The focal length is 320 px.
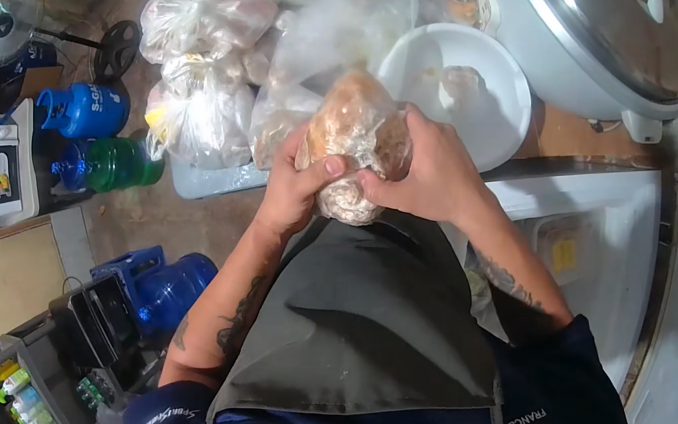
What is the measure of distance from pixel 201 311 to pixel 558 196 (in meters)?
0.744

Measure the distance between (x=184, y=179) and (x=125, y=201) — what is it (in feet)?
4.270

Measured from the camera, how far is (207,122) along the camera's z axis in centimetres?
50.5

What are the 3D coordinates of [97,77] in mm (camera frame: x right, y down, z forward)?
(-1578, -918, 1469)

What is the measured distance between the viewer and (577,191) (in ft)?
1.710

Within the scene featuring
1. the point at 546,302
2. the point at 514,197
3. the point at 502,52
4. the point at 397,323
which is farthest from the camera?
the point at 514,197

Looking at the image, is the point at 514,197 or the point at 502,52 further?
the point at 514,197

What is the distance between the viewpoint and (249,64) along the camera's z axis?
511mm

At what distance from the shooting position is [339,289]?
290 mm

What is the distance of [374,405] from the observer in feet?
0.565

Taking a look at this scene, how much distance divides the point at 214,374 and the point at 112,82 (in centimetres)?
194.8

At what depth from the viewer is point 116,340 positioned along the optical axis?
106.2 centimetres

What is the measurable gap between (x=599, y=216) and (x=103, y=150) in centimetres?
184.6

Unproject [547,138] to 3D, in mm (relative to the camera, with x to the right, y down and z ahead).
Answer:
(434, -159, 539)

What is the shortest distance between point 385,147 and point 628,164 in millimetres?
910

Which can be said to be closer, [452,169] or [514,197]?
[452,169]

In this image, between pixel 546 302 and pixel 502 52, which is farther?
pixel 502 52

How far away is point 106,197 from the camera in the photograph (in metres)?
1.606

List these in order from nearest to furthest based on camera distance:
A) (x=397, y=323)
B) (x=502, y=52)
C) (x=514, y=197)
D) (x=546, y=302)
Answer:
(x=397, y=323) < (x=546, y=302) < (x=502, y=52) < (x=514, y=197)

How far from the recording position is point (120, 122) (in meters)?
1.516

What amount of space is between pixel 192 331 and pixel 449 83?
0.549 meters

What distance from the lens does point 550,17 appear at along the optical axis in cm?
28.8

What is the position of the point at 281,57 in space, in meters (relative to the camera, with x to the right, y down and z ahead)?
(-0.104, -0.286, 0.524)
